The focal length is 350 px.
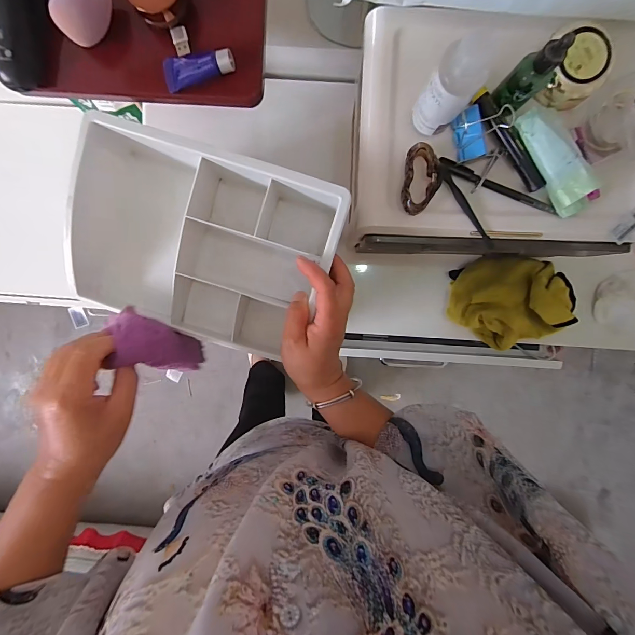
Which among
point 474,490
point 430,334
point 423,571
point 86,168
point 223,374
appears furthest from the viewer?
point 223,374

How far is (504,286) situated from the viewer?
0.544m

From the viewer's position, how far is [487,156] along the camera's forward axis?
14.59 inches

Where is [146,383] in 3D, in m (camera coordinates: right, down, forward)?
(-0.663, 0.255, 1.349)

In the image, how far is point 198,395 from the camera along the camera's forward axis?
54.43 inches

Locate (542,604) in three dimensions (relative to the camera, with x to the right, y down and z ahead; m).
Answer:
(0.128, 0.163, 0.198)

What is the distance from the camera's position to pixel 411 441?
357 mm

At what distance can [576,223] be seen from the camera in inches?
14.87

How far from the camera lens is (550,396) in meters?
1.318

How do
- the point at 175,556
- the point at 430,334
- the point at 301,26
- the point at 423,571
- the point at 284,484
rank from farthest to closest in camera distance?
the point at 430,334, the point at 301,26, the point at 284,484, the point at 175,556, the point at 423,571

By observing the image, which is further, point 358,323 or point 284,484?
point 358,323

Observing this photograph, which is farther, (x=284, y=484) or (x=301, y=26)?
(x=301, y=26)

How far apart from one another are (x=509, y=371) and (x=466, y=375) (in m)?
0.151

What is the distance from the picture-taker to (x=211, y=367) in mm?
1368

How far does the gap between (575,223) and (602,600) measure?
0.340 meters

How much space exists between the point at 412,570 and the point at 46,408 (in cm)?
29.5

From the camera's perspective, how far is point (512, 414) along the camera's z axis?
1.311m

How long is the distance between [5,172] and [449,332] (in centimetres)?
103.7

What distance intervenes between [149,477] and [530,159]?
1540mm

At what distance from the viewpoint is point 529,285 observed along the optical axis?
541mm

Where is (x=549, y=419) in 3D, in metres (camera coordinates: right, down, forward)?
(0.899, 0.397, 1.346)

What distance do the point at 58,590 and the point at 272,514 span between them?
18.7 cm

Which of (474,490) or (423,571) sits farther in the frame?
(474,490)
